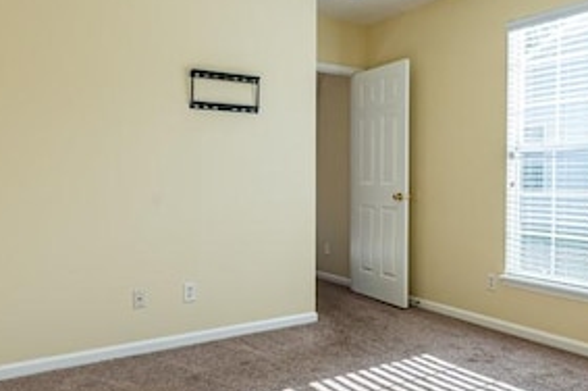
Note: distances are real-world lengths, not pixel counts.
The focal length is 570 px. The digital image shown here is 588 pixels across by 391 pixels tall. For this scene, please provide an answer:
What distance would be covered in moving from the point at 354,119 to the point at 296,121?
120 centimetres

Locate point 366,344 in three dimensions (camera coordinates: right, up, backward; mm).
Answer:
(499, -985, -3742)

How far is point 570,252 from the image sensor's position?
350 centimetres

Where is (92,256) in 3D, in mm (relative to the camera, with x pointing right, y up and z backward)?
(-1146, -357, -3447)

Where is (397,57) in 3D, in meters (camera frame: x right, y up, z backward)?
(0.92, 1.19, -4.86)

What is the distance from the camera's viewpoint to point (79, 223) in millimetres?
3398

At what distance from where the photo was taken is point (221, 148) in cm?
387

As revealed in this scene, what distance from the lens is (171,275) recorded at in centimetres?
371

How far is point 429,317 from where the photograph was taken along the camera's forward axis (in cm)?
441

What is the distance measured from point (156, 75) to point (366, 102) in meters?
2.07

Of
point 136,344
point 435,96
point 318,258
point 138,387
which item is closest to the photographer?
point 138,387

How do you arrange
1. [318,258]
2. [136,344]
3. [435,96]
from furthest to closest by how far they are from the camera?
1. [318,258]
2. [435,96]
3. [136,344]

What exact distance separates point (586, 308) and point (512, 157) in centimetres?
113

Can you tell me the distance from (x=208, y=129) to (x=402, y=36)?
2.02 m

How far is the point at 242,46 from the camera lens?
3915 millimetres

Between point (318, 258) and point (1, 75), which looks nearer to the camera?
point (1, 75)

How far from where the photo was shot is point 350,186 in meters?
5.61

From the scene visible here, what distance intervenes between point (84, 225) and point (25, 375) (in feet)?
2.79

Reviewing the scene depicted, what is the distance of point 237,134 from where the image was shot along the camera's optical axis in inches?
155

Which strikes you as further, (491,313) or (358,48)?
(358,48)

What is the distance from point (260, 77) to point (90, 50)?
1111mm

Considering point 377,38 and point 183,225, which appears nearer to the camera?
point 183,225

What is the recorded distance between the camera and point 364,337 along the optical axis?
3.88m
